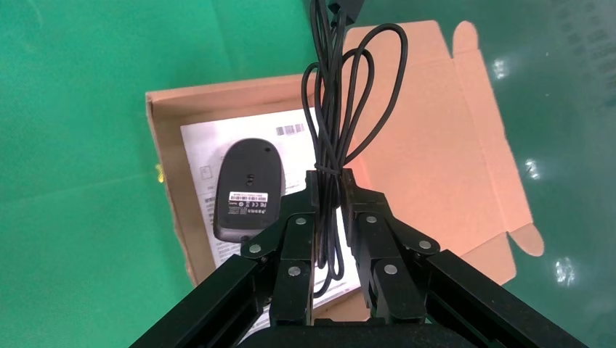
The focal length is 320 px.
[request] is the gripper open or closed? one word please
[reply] closed
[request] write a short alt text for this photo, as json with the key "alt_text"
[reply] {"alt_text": "a black gripper and a bundle of black cable above an open cardboard box on a green surface"}
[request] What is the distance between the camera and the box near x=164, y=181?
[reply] 277 mm.
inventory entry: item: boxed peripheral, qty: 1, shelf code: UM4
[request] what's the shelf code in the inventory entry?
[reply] the shelf code is UM4.
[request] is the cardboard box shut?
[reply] no, it's open
